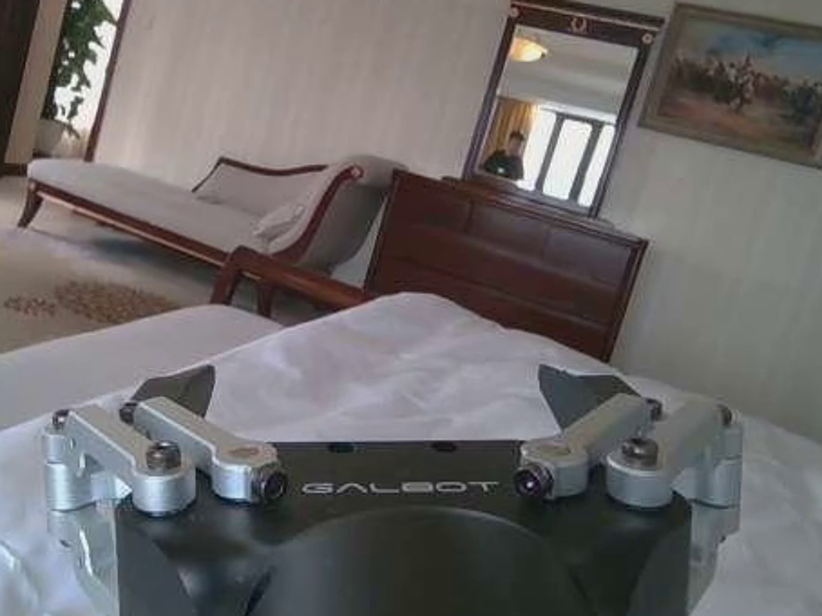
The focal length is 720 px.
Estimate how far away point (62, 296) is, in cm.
291.0
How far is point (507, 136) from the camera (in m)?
3.555
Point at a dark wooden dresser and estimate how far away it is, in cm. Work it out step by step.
Location: (509, 267)
Edges: (380, 223), (630, 293)
Apparent size = √((630 - 380)² + (293 - 223)²) = 260 px
Real size ≈ 112.4 cm
Depth = focal length × real size / apparent size = 720 × 112.4 / 260 = 311.3 cm
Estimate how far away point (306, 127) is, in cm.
396.8
